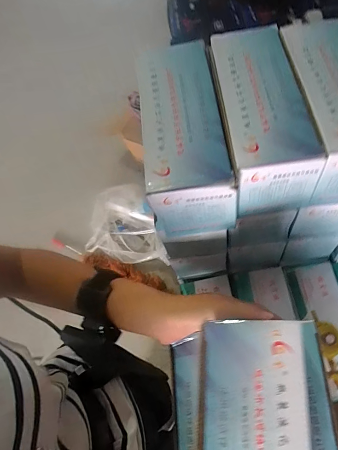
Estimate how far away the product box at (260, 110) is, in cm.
30.7
